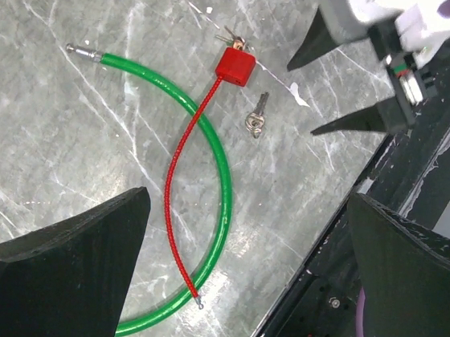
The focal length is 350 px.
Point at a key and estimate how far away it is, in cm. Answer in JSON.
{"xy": [255, 119], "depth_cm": 38.3}
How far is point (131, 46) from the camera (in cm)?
35.0
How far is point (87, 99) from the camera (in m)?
0.338
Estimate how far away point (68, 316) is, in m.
0.089
